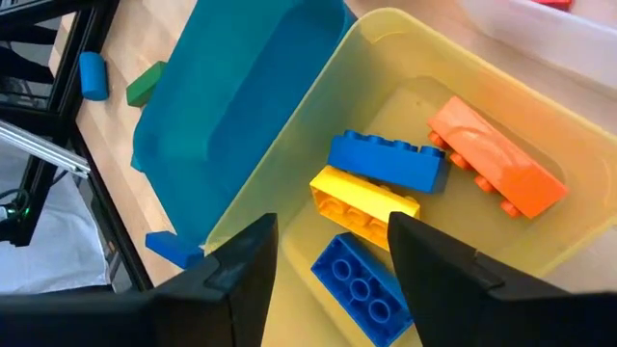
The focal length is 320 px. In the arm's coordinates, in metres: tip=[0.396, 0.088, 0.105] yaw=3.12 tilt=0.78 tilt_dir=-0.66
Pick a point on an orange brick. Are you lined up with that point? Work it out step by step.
Orange brick: pixel (492, 153)
Going straight down, the gripper lands at: (430, 214)
Error right in the image ≈ 0.038 m
Error up in the image ≈ 0.030 m
Image right, in the arm's axes = (cos(yaw), sin(yaw)) = (cos(3.12), sin(3.12)) = (-1.000, 0.022)
Image up, in the arm's axes = (-sin(yaw), cos(yaw)) = (-0.022, -1.000)
Move = error right × image right + error up × image up = 0.038 × (-1.000, 0.022) + 0.030 × (-0.022, -1.000) = (-0.039, -0.029) m
Target = tip + move = (0.396, 0.088) + (-0.039, -0.029) = (0.357, 0.059) m
Distance to move = √((-0.039)² + (-0.029)²) = 0.049 m
Lined up (within 0.02 m)? 0.049 ≥ 0.02, so no
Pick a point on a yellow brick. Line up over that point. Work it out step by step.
Yellow brick: pixel (362, 201)
Going straight down, the gripper lands at: (430, 214)
Error right in the image ≈ -0.026 m
Error up in the image ≈ 0.007 m
Image right, in the arm's axes = (cos(yaw), sin(yaw)) = (cos(3.12), sin(3.12)) = (-1.000, 0.022)
Image up, in the arm's axes = (-sin(yaw), cos(yaw)) = (-0.022, -1.000)
Move = error right × image right + error up × image up = -0.026 × (-1.000, 0.022) + 0.007 × (-0.022, -1.000) = (0.026, -0.008) m
Target = tip + move = (0.396, 0.088) + (0.026, -0.008) = (0.422, 0.080) m
Distance to move = √(0.026² + (-0.008)²) = 0.027 m
Lined up already (within 0.02 m)? 0.027 ≥ 0.02, so no
